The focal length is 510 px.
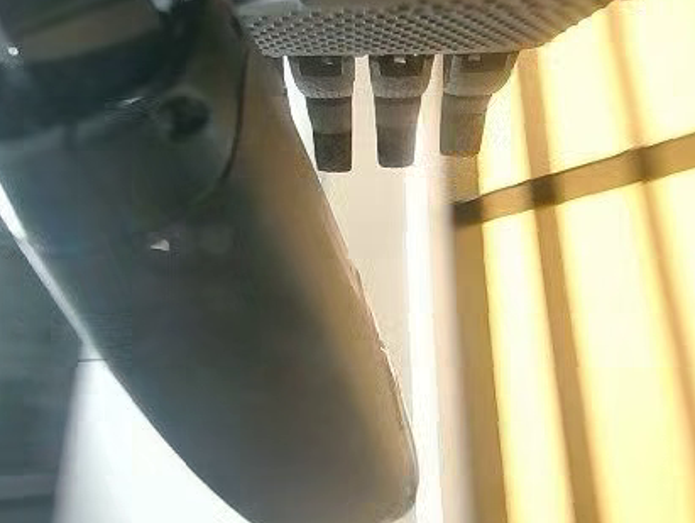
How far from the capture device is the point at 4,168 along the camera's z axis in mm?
49

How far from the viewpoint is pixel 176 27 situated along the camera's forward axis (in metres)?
0.047

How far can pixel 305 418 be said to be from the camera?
0.074 m

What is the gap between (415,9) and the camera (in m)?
0.063

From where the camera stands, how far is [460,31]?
71 mm

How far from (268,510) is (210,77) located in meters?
0.069

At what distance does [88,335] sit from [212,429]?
21 millimetres

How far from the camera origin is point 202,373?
0.211ft

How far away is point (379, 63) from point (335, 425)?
92mm

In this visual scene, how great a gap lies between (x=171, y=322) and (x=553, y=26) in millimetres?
65

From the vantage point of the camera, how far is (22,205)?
5.0 centimetres

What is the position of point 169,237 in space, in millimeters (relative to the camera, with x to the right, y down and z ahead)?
(-19, -3, 53)

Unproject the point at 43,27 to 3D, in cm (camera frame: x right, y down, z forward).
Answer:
(-2.7, -2.1, 4.5)

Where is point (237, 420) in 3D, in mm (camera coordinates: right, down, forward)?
(-15, 21, 70)

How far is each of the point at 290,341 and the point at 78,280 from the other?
25 millimetres

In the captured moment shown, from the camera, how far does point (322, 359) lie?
69mm

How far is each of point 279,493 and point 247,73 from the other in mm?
64

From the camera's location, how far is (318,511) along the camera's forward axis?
3.50 inches
